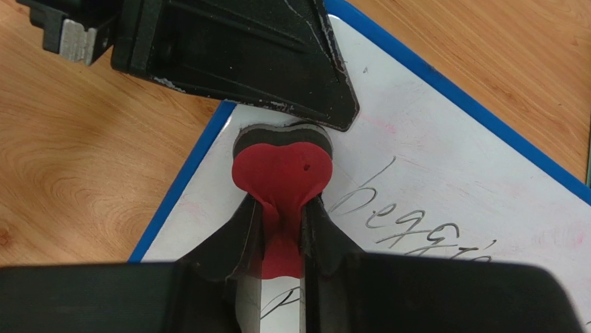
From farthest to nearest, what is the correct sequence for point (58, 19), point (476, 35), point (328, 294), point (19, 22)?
point (476, 35) → point (19, 22) → point (58, 19) → point (328, 294)

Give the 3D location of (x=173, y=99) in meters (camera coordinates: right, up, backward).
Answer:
(-0.092, 0.050, -0.250)

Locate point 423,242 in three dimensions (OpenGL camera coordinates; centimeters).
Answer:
(6.3, -3.8, -17.2)

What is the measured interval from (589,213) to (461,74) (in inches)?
7.50

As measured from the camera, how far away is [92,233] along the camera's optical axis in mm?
234

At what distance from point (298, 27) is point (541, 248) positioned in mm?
152

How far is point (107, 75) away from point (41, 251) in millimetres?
132

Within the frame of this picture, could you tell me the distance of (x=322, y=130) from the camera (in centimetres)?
13.3

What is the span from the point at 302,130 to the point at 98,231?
0.623 ft

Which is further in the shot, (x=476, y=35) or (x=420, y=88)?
(x=476, y=35)

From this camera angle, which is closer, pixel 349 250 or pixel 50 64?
pixel 349 250

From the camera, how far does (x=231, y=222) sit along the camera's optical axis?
10.7cm

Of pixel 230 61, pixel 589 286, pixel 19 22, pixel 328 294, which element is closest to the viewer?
pixel 328 294

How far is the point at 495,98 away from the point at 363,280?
0.344 meters

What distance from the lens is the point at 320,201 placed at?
0.127m

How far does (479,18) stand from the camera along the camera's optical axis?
31.9cm

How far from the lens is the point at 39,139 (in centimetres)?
22.7

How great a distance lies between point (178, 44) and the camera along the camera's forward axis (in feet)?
0.341

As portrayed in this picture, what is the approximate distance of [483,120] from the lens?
142 mm

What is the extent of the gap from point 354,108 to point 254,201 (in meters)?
0.054

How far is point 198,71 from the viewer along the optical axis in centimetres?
10.9

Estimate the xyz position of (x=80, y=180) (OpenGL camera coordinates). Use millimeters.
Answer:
(-153, -10, -233)

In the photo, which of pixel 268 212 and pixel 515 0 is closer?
pixel 268 212
